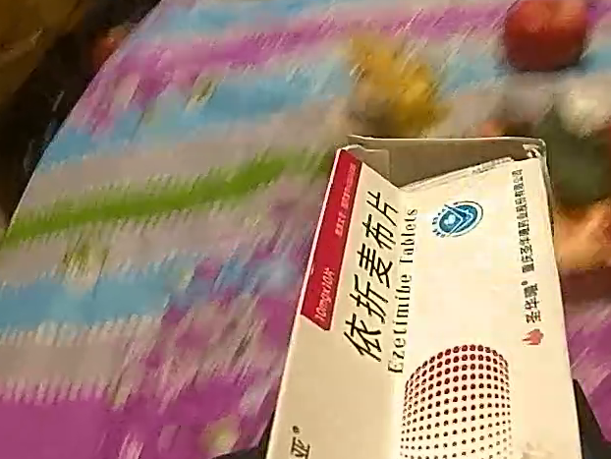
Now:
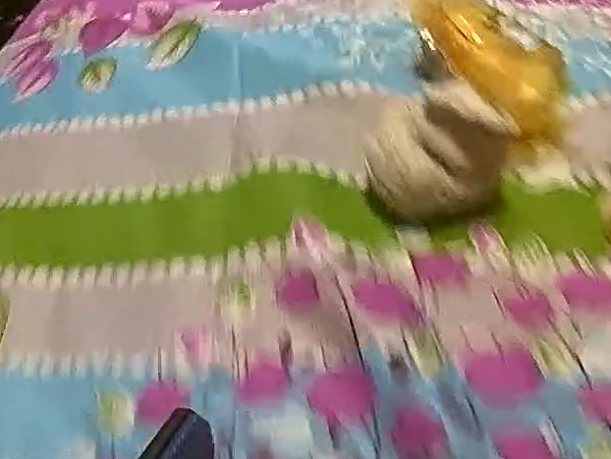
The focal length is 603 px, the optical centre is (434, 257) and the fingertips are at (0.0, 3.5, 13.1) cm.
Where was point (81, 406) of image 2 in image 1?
[157, 281]
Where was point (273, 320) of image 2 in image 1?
[271, 222]
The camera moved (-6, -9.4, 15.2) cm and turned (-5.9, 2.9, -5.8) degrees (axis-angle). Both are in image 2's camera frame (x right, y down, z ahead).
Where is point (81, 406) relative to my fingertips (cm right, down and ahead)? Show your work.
Match in image 1: (157, 281)
Lens distortion: too large to triangulate
Depth ≈ 18.9 cm
Right of the camera ≈ -13.0 cm
Down from the camera ≈ 5.5 cm
Offset = (right, down, depth) - fingertips = (-13.0, 5.5, 18.9) - (0.0, 3.5, 13.1) = (-13.0, 2.0, 5.8) cm
Would the fingertips close on that exact spot? no
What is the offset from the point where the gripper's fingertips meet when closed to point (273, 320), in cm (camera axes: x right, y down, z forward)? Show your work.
Match in image 1: (271, 222)
Lens distortion: small
Without the rotation = (271, 222) rotated by (5.9, -2.9, 5.8) degrees = (243, 140)
Parallax in y = 140 - 320 = -180 px
Pixels from centre = 140 - 257 = -117 px
Depth = (focal length · move down - pixels from centre · move ahead) / parallax = (603 · (-9.4) - (-117) · 15.2) / (-180) = (-5668.2 - (-1778.4)) / (-180) = -3889.8 / (-180) = 21.6 cm
Right of the camera = (x - centre x) · depth / focal length = (273 - 434) · 21.6 / 603 = -5.8 cm
Down from the camera = (y - centre y) · depth / focal length = (320 - 257) · 21.6 / 603 = 2.3 cm
Offset = (right, down, depth) - fingertips = (-5.8, 2.3, 21.6) - (0.0, 3.5, 13.1) = (-5.8, -1.2, 8.5) cm
Would the fingertips close on that exact spot? no
